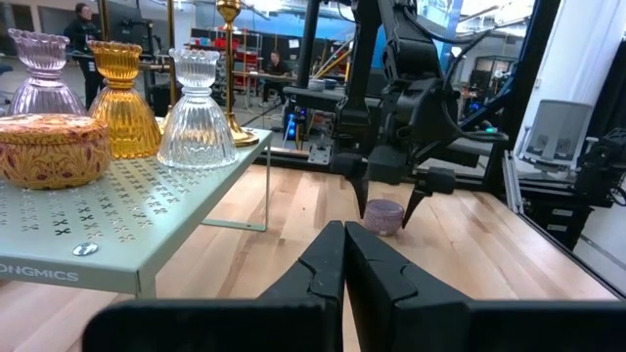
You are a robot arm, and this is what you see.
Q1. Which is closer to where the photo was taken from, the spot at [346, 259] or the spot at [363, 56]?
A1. spot at [346, 259]

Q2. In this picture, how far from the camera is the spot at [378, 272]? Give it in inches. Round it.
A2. 3

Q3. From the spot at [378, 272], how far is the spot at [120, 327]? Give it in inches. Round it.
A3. 2

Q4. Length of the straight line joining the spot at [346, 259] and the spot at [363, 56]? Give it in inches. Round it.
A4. 23

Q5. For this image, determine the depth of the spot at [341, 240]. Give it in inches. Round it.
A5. 3

